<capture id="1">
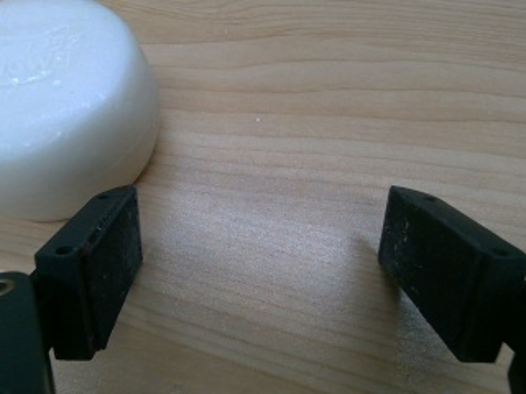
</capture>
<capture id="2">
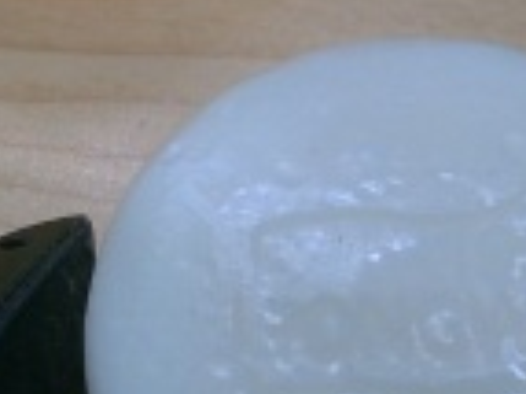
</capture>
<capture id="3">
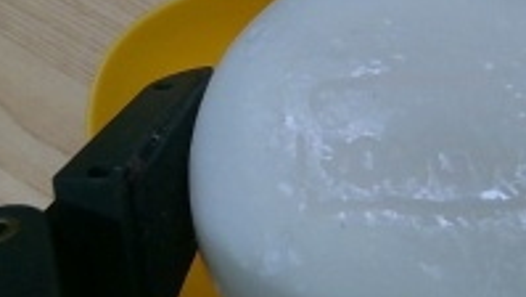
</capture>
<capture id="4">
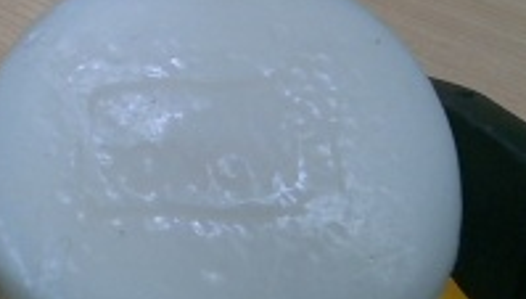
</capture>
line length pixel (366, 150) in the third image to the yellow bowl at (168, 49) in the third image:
6.4 cm
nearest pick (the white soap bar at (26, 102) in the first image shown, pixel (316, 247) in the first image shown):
the white soap bar at (26, 102) in the first image shown
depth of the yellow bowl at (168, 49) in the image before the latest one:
12.1 cm
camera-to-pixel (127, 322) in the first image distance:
9.3 cm
